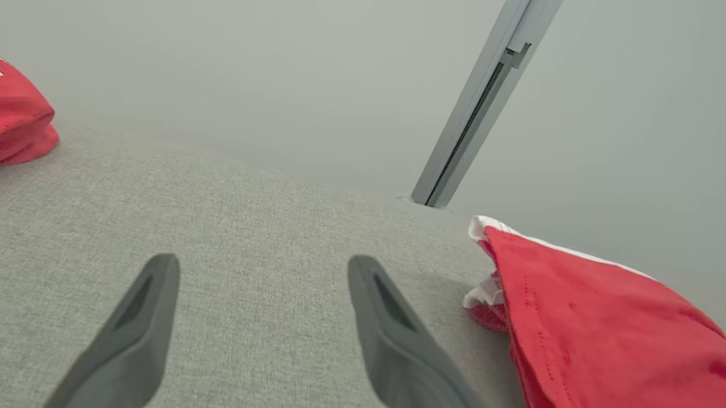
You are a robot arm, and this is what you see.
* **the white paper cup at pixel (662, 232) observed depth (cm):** white paper cup not visible
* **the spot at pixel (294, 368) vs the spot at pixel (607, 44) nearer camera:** spot at pixel (294, 368)
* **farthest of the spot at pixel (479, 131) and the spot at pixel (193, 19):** spot at pixel (479, 131)
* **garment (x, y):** (632, 380)
